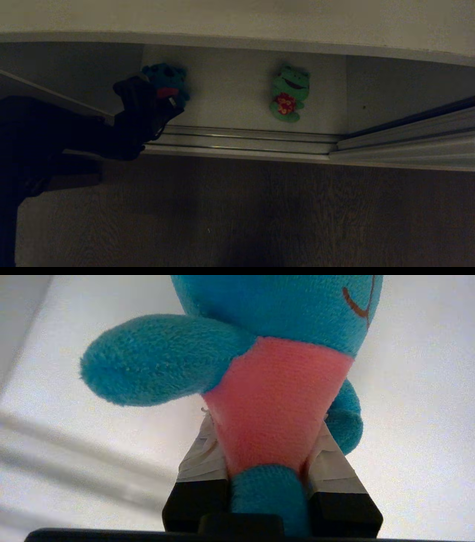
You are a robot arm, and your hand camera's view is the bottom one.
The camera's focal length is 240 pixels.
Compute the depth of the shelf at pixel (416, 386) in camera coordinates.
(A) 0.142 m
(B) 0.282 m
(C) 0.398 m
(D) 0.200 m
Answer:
(D) 0.200 m
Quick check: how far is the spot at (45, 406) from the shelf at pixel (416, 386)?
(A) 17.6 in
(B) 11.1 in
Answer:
(B) 11.1 in
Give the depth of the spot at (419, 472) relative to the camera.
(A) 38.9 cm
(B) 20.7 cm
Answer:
(B) 20.7 cm
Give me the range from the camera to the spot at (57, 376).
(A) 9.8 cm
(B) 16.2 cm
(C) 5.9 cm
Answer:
(B) 16.2 cm
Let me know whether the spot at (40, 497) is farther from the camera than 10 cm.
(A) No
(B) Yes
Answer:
(B) Yes
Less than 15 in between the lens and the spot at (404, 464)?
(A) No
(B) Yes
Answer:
(B) Yes
